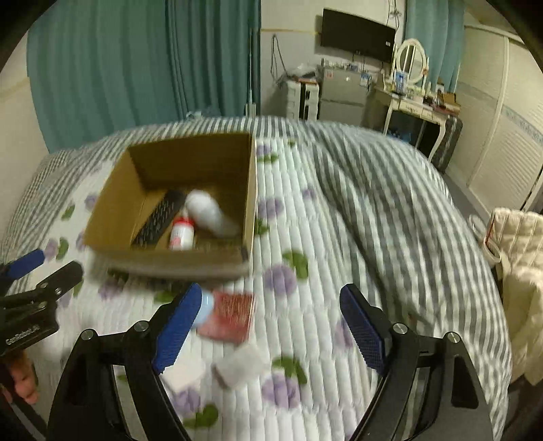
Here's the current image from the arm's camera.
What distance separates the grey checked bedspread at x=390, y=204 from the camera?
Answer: 27.0 cm
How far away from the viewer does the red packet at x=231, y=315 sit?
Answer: 24.3 cm
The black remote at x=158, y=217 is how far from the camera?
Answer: 31.3 cm
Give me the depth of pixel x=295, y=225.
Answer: 31.1 cm
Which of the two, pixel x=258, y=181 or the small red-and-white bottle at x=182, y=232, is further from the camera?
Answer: pixel x=258, y=181
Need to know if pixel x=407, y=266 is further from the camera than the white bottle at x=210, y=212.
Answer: no
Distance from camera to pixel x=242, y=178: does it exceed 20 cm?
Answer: yes
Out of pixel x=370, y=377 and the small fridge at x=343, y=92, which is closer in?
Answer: pixel x=370, y=377
